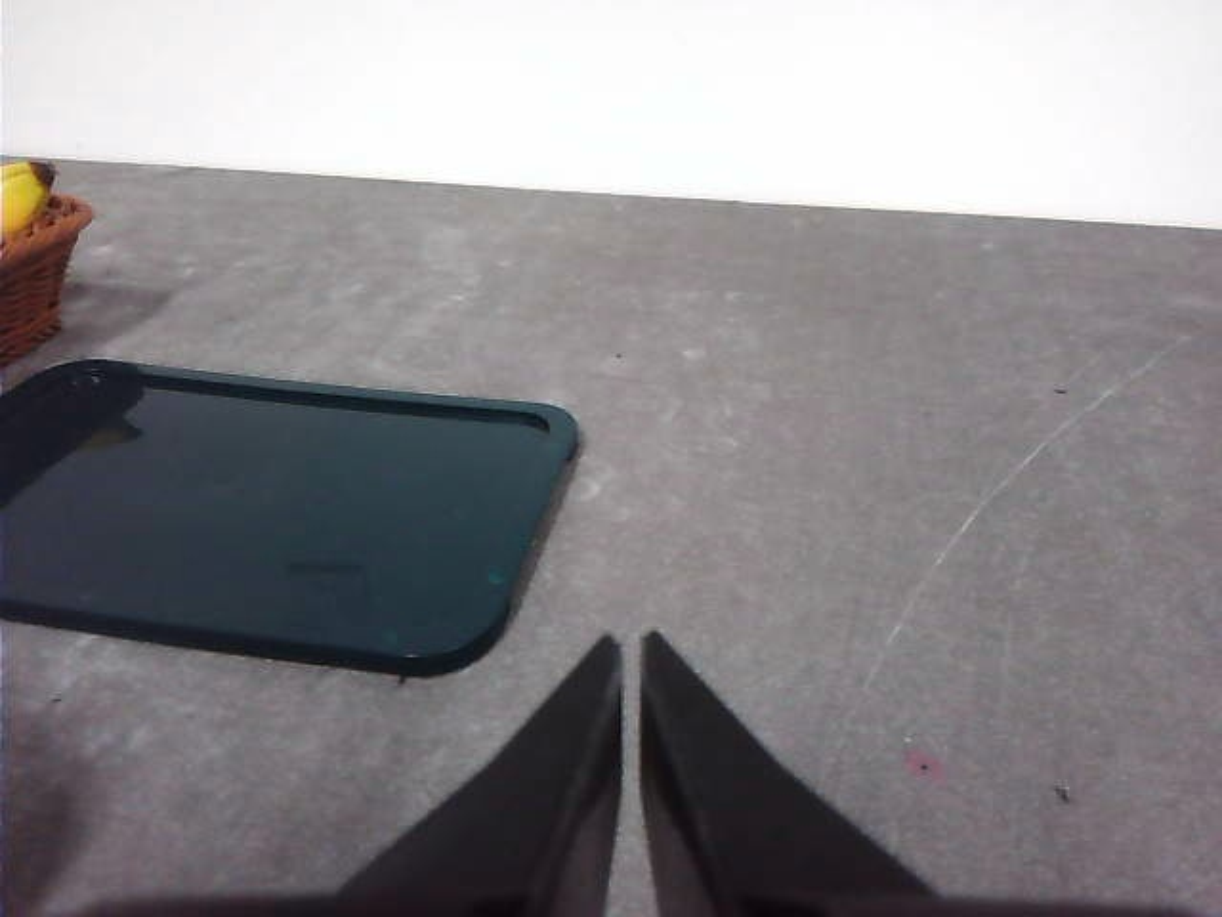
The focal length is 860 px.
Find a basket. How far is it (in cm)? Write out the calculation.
Pixel: (35, 253)
Opposite edges: (9, 362), (58, 195)
Size in pixels = √((58 - 9)² + (362 - 195)²) = 174 px
Real size ≈ 9.1 cm
Depth = focal length × real size / size in pixels = 860 × 9.1 / 174 = 45.0 cm
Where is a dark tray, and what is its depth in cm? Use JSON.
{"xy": [260, 516], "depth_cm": 33.4}
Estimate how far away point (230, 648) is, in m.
0.280
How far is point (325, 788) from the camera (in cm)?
23.8
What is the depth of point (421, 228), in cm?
63.0
